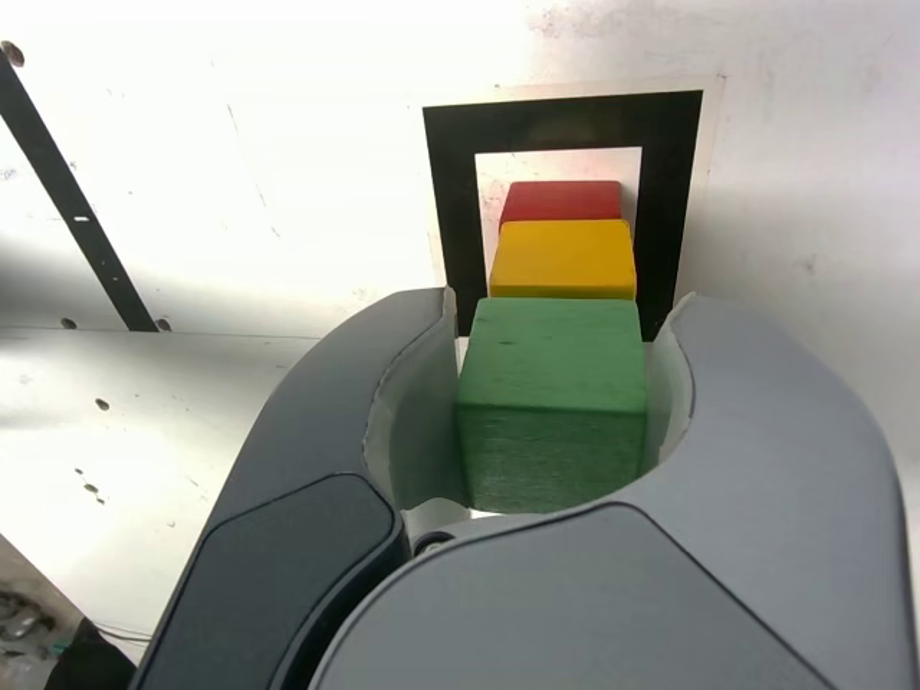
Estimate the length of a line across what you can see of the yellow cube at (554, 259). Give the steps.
True size ≈ 4.0 cm
Opposite edges: (495, 259), (633, 259)
Apparent size = 633 − 495 = 138 px
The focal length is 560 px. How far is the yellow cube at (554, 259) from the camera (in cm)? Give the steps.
Depth = focal length × true size ÷ apparent size = 560 × 4.0 ÷ 138 = 16.2 cm
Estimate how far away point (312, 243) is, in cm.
25.4
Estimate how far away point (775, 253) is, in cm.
21.5
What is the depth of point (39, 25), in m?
0.216
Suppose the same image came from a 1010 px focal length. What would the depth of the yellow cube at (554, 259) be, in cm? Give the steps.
Depth = focal length × true size ÷ apparent size = 1010 × 4.0 ÷ 138 = 29.3 cm
